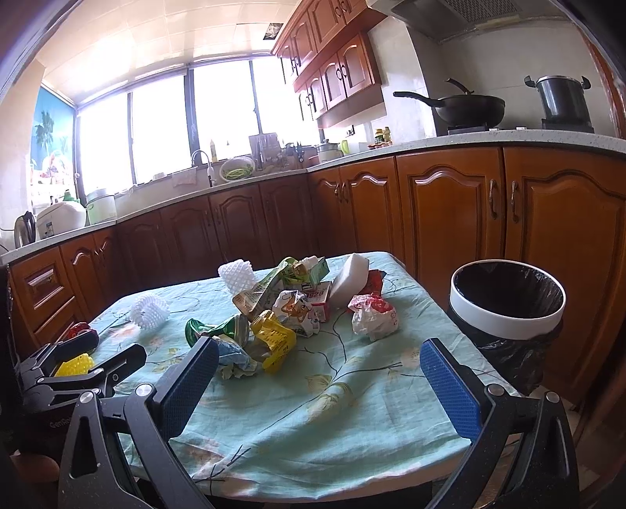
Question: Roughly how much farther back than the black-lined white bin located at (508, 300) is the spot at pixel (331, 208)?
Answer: by 110.6 centimetres

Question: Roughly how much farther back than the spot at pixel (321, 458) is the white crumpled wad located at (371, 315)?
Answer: by 12.0 centimetres

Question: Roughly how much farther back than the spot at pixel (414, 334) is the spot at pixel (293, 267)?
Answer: by 9.8 centimetres

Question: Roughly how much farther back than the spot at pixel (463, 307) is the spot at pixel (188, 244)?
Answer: by 115.2 centimetres

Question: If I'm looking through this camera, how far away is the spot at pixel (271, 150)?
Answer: Depth: 179.1 centimetres.

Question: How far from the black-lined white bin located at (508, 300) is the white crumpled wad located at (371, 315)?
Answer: My estimate is 29.8 centimetres.

